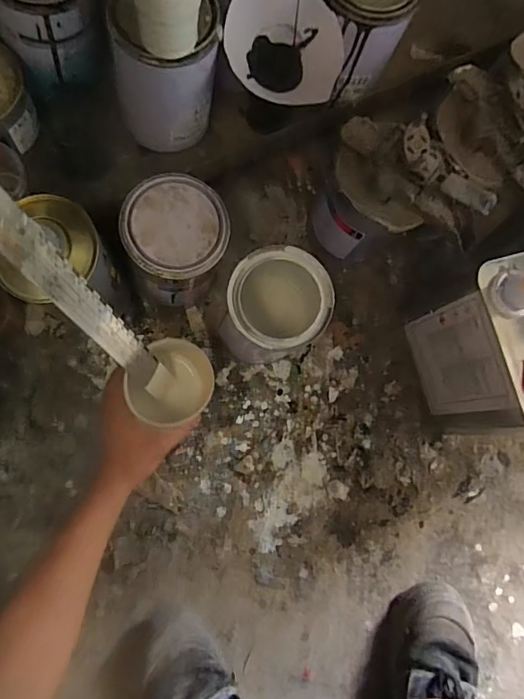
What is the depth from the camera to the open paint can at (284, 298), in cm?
52.8
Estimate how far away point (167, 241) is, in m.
0.473
